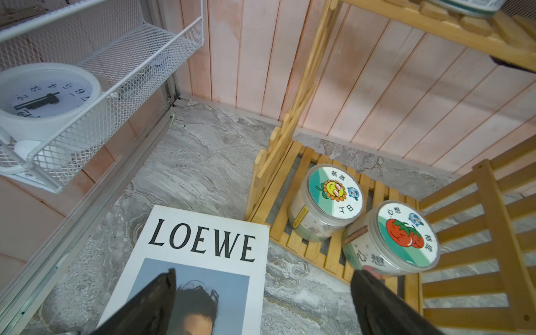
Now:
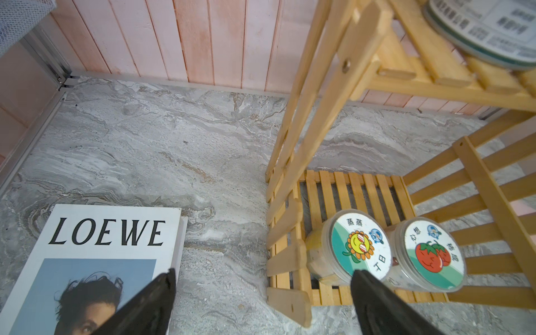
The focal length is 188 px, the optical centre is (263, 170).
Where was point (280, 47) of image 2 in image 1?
[384, 106]
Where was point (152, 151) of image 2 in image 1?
[247, 185]
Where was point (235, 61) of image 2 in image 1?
[332, 111]
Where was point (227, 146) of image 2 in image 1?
hidden
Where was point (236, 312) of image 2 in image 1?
out of view
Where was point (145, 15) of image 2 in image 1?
[266, 60]
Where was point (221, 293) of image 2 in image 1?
out of view
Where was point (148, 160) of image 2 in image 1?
[244, 194]
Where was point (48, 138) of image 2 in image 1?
[158, 153]
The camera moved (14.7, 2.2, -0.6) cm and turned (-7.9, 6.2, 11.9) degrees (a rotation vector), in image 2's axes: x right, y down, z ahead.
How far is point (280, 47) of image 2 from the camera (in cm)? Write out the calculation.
Match in image 1: (384, 106)
Lens distortion: small, but non-square pixels can throw off triangulation
Depth ≈ 42.3 cm
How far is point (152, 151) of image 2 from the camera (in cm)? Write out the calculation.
Match in image 1: (247, 185)
Lens distortion: small
Without the rotation = (247, 185) rotated by (7.9, -6.2, -11.9) degrees = (227, 164)
Shift in x = 227 − 152 = 75 px
Pixels from centre = 227 − 263 = -36 px
Depth = (focal length × move right − pixels from centre × move ahead) ÷ shift = (188 × 14.7 − (-36) × (-0.6)) ÷ 75 = (2763.6 − 21.6) ÷ 75 = 2742 ÷ 75 = 36.6 cm
